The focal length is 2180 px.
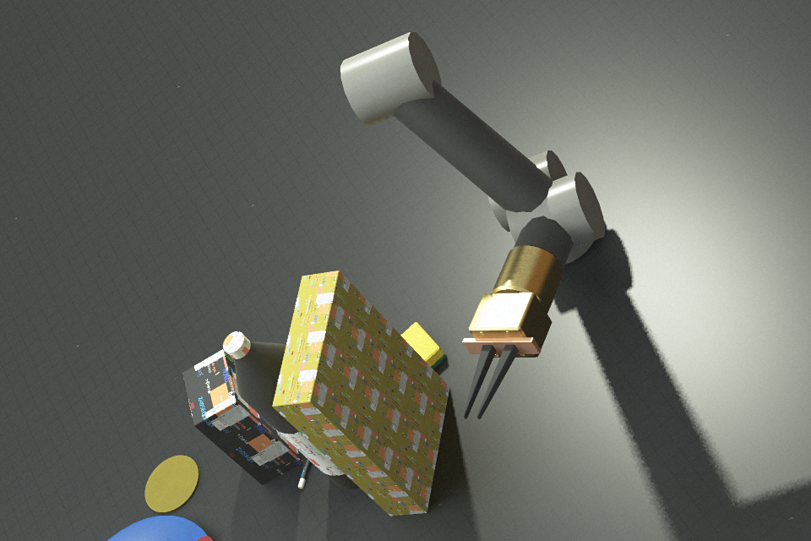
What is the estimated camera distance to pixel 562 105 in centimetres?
306.8

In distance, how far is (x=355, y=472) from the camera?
2.726 meters

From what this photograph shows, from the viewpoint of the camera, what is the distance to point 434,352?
9.526 feet

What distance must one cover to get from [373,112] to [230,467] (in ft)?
2.320

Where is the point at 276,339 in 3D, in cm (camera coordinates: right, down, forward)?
(-18.3, 9.8, 309.5)

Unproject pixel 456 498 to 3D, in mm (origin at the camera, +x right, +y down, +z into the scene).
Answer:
(65, 290, 2782)

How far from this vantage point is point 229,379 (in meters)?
2.853

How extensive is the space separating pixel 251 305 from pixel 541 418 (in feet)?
1.848

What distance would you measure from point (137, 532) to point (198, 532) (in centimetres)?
10.8

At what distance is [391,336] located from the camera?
109.12 inches

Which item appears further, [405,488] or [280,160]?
[280,160]

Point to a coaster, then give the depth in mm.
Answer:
[172,484], 3036 mm

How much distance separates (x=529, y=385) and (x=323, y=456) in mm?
281

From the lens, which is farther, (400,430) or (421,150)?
(421,150)

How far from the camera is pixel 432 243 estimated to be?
3.047 meters

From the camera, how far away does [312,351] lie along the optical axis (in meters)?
2.628

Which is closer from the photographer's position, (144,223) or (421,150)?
(421,150)

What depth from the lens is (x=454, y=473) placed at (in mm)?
2805
